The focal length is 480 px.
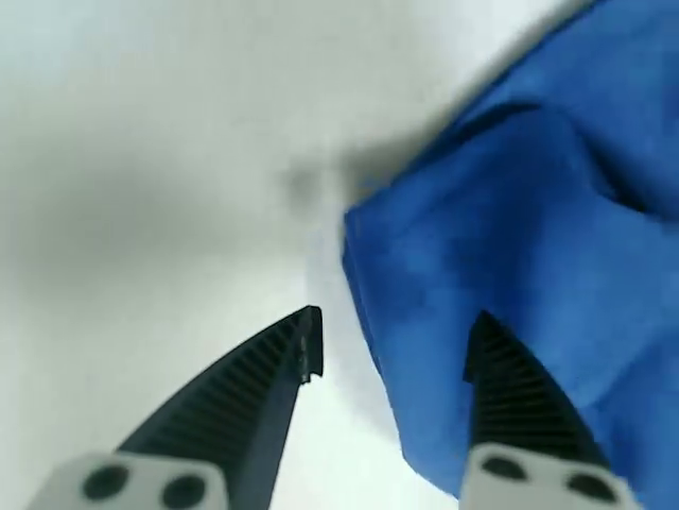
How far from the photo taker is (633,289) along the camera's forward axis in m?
0.16

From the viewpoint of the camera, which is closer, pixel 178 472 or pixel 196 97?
pixel 178 472

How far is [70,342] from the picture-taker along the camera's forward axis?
16.8cm

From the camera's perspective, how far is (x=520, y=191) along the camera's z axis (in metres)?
0.16

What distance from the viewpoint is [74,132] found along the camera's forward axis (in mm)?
150

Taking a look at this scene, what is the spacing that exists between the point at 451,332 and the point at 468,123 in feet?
0.22

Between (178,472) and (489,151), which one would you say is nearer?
(178,472)

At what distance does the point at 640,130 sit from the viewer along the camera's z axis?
157 millimetres

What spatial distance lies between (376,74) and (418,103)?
0.02 metres

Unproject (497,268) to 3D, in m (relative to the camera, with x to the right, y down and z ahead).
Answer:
(0.054, 0.006, 0.160)

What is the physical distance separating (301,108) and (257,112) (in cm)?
1.4

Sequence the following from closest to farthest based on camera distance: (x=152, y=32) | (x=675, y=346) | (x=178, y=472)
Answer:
(x=178, y=472) < (x=152, y=32) < (x=675, y=346)

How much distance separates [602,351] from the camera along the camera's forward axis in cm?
16.7

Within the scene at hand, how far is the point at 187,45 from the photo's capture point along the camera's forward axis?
0.14 meters

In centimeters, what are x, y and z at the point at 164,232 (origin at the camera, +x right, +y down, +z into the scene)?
(-5.6, -0.6, 16.1)

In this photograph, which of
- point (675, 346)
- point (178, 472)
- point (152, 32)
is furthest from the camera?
point (675, 346)

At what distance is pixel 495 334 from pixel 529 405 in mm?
27

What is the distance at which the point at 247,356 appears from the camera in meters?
0.11

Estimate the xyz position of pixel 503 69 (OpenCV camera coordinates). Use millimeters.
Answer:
(54, -57, 153)

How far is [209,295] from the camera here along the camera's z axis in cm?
16.7

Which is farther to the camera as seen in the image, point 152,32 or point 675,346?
point 675,346

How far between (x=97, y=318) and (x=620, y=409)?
189 mm
